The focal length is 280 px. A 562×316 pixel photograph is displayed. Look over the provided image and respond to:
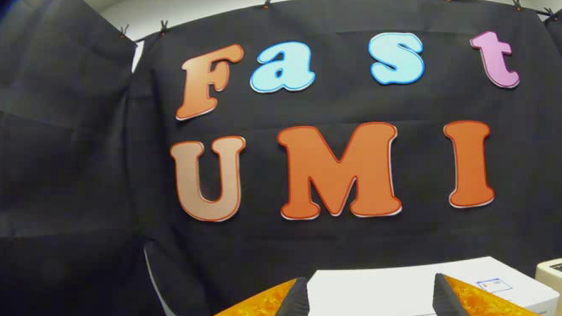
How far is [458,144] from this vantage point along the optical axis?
678 millimetres

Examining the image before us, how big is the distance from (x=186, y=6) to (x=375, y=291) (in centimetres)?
195.4

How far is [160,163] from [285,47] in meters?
0.68

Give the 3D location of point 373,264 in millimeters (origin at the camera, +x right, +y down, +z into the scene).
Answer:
(247, 351, 687)

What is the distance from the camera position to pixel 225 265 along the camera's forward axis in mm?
820

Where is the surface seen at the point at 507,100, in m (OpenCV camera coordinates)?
(0.741, -0.238, 0.656)

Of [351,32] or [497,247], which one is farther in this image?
[351,32]

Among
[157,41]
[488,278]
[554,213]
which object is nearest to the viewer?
[488,278]

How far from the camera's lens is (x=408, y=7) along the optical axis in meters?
0.83

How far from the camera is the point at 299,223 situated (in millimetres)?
764

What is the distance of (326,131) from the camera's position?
0.79 m

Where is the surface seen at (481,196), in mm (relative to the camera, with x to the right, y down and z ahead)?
(579, 134, 628)

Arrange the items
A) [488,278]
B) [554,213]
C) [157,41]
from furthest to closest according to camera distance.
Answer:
1. [157,41]
2. [554,213]
3. [488,278]

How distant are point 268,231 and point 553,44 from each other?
143.7 centimetres

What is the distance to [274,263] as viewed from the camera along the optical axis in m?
0.77

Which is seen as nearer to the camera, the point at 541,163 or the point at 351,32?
the point at 541,163

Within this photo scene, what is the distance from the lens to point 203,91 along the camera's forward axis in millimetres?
975

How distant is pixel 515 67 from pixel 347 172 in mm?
788

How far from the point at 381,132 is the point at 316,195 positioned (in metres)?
0.28

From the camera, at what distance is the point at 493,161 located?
25.10 inches

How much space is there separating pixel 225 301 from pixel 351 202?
2.031 feet

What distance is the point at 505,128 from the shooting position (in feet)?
2.11
